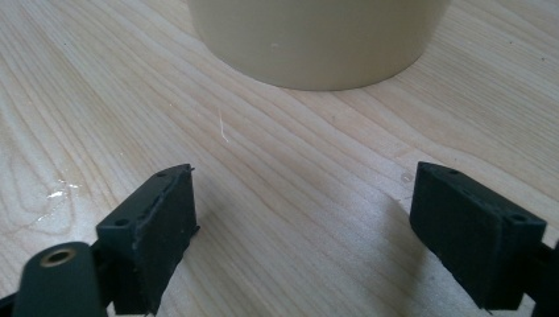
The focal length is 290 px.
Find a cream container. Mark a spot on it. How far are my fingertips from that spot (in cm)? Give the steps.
Where the fingertips would meet: at (301, 175), depth ≈ 11.2 cm
Cream container: at (317, 40), depth ≈ 11.0 cm
Forward = object depth - fingertip depth = 11.0 - 11.2 = -0.2 cm
Right of the fingertips ≈ 0.6 cm
Down from the fingertips ≈ -5.2 cm
Total distance = √(forward² + right² + down²) = √((-0.2)² + 0.6² + (-5.2)²) = 5.2 cm
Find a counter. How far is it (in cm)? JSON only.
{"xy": [297, 164], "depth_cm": 11.3}
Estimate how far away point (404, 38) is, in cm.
11.8
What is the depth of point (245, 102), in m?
0.13
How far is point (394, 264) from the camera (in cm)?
9.5
